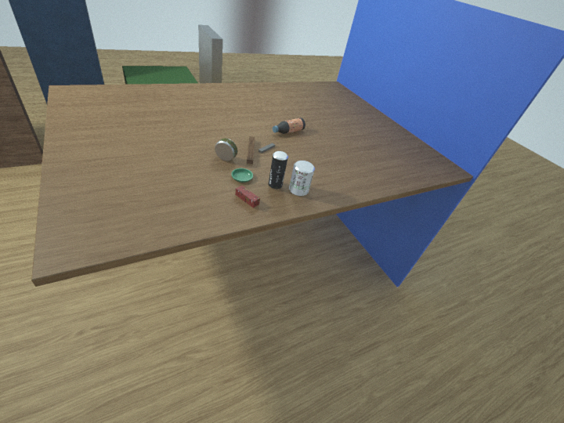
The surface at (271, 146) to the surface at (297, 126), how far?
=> About 205 mm.
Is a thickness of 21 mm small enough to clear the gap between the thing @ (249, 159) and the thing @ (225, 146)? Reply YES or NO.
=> YES.
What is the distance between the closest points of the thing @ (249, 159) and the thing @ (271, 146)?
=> About 18 mm.
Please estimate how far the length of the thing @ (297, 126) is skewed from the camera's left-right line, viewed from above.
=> About 37°.
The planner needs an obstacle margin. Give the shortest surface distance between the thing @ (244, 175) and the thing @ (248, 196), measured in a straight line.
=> About 45 mm.
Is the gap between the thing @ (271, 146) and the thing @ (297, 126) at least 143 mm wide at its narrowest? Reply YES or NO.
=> NO.
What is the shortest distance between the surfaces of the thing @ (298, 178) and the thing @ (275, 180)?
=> About 25 mm.
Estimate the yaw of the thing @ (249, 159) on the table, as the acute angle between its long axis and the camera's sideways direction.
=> About 88°.
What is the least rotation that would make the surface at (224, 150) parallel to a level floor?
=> About 90°.
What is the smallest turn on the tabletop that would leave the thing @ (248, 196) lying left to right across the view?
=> About 41°.
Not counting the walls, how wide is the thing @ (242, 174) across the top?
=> About 72 mm.
